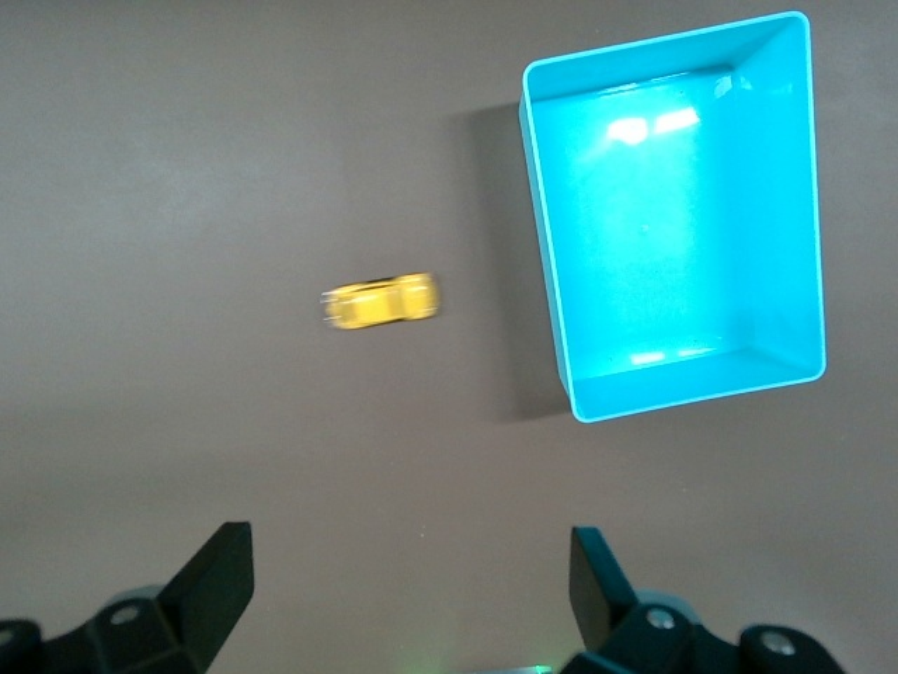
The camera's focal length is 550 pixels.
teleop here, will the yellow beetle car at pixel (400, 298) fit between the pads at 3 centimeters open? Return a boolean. false
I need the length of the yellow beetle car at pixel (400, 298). Along its longest axis, the yellow beetle car at pixel (400, 298) measures 12.2 centimeters.
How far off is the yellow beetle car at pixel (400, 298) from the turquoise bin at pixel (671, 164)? Measured point to point, the turquoise bin at pixel (671, 164) and the yellow beetle car at pixel (400, 298) are 31.7 centimeters apart.
